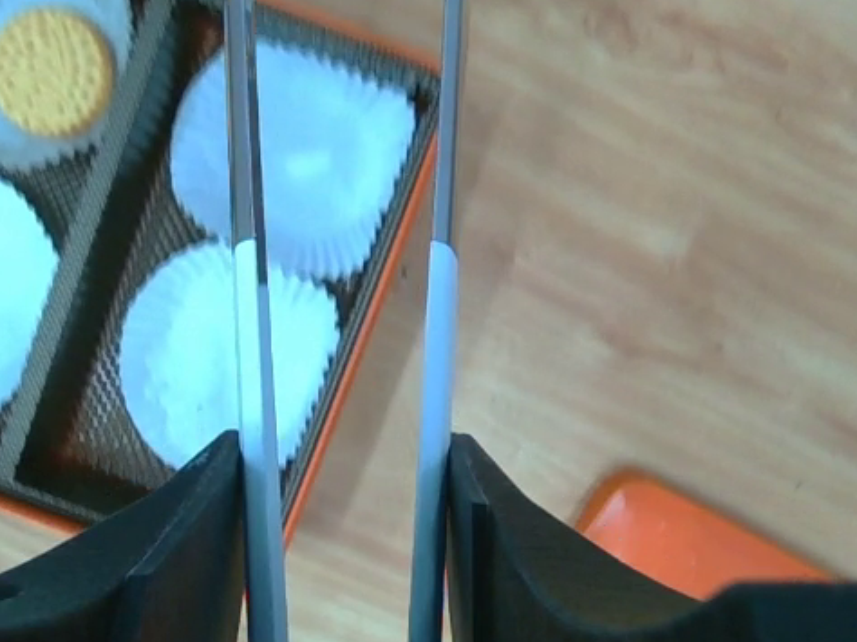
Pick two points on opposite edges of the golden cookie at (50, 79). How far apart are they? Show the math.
Physical size ≈ 4.8 cm
Endpoints: (50, 8), (50, 136)
Size in pixels = 136 - 8 = 128 px
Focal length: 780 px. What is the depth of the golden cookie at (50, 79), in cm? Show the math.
Distance = focal length · physical size / size in pixels = 780 · 4.8 / 128 = 29.2 cm
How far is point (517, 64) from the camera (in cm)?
31.0
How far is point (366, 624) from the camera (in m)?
0.337
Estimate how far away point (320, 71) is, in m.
0.290
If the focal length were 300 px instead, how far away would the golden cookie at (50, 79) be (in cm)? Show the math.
Distance = focal length · physical size / size in pixels = 300 · 4.8 / 128 = 11.2 cm
